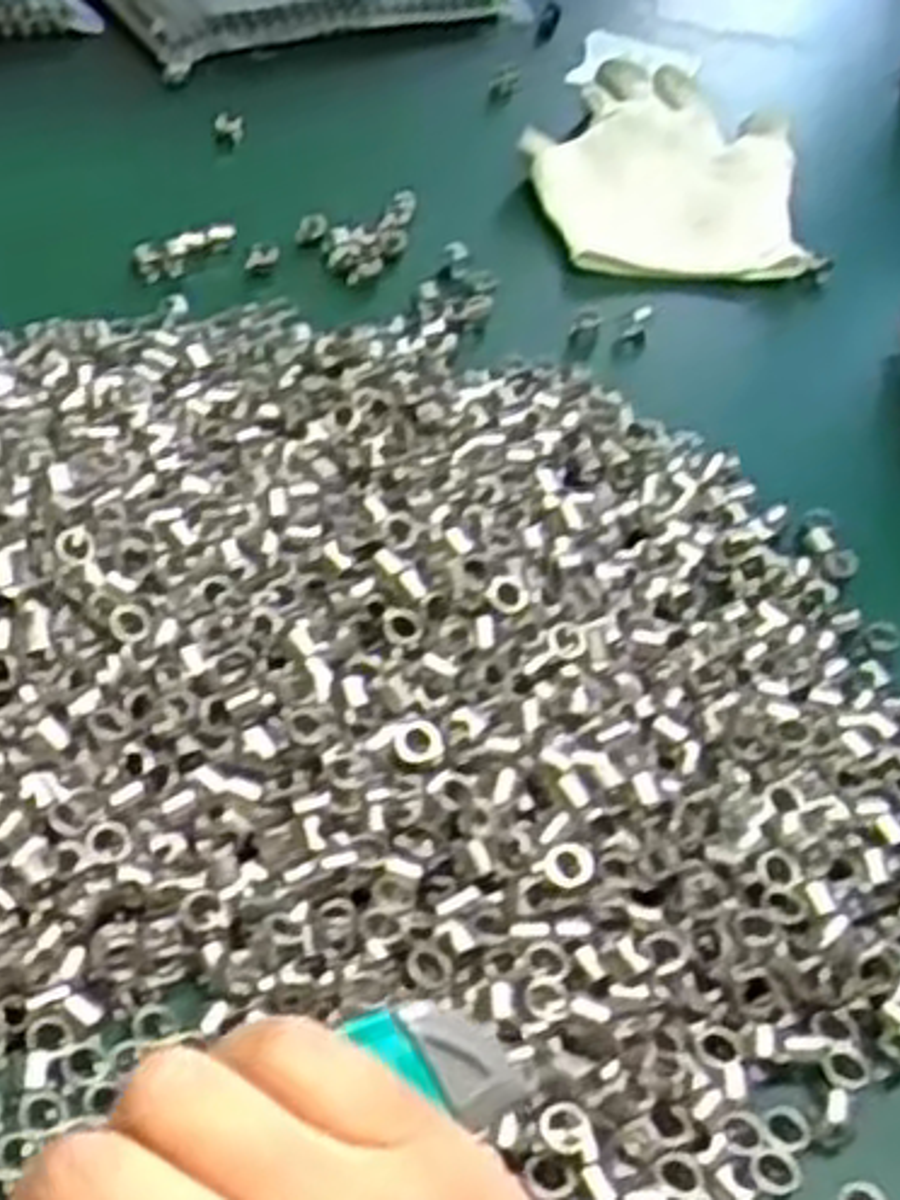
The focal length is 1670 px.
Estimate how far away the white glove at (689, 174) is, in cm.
66.5
